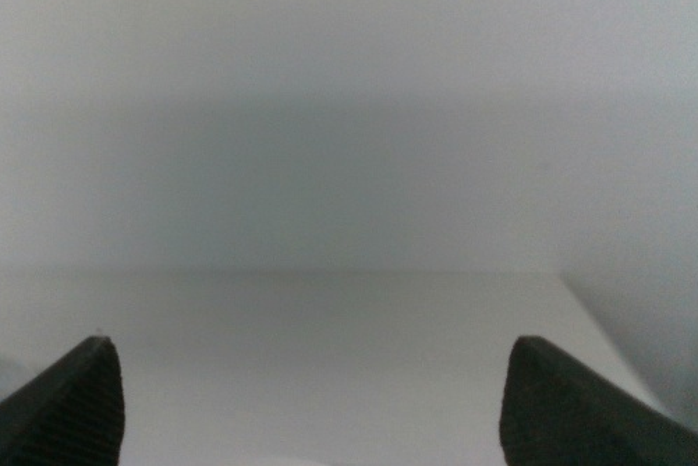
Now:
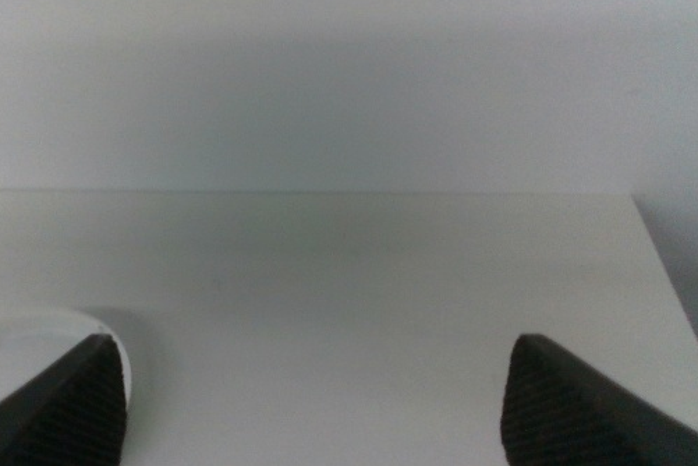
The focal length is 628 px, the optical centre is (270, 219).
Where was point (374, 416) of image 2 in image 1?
[298, 426]
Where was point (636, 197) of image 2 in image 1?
[562, 274]
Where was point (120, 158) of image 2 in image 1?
[62, 216]
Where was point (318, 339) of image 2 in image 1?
[245, 366]
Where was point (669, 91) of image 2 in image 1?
[574, 163]
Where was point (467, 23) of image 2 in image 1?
[392, 92]
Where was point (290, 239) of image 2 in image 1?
[225, 291]
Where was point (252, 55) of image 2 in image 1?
[199, 114]
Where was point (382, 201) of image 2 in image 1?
[318, 267]
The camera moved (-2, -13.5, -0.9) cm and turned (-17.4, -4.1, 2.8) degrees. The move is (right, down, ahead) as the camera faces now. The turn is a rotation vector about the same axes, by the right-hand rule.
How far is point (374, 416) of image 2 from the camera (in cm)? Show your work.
Same point in image 1: (298, 426)
Lens distortion: small
Without the rotation = (298, 426) rotated by (17.4, 4.1, -2.8) degrees = (346, 226)
Shift in y = 226 - 416 = -190 px
Pixels from centre = 226 - 219 = 7 px
Depth = (focal length * move down - pixels from centre * move ahead) / shift = (628 * (-13.5) - 7 * (-0.9)) / (-190) = (-8478 - (-6.3)) / (-190) = -8471.7 / (-190) = 44.6 cm
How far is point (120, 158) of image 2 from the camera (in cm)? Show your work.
Same point in image 1: (62, 216)
Lens distortion: small
Without the rotation = (62, 216) rotated by (17.4, 4.1, -2.8) degrees = (98, 31)
Shift in y = 31 - 158 = -127 px
Pixels from centre = 31 - 219 = -188 px
Depth = (focal length * move down - pixels from centre * move ahead) / shift = (628 * (-13.5) - (-188) * (-0.9)) / (-127) = (-8478 - 169.2) / (-127) = -8647.2 / (-127) = 68.1 cm
